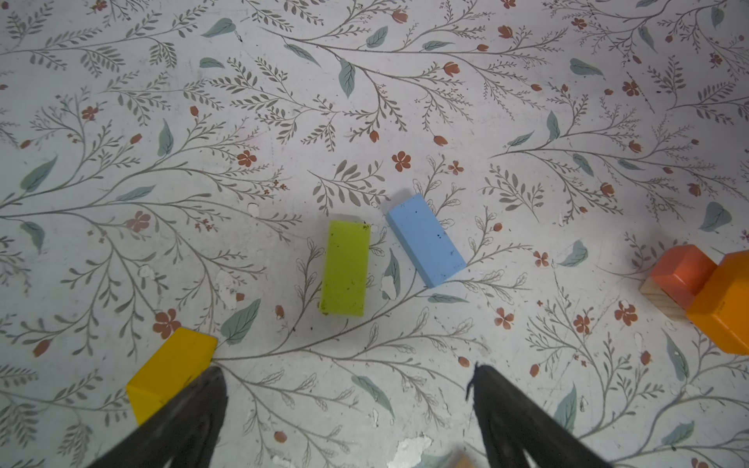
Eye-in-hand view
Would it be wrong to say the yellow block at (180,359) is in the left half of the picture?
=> no
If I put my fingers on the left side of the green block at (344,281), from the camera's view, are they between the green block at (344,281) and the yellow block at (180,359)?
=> yes
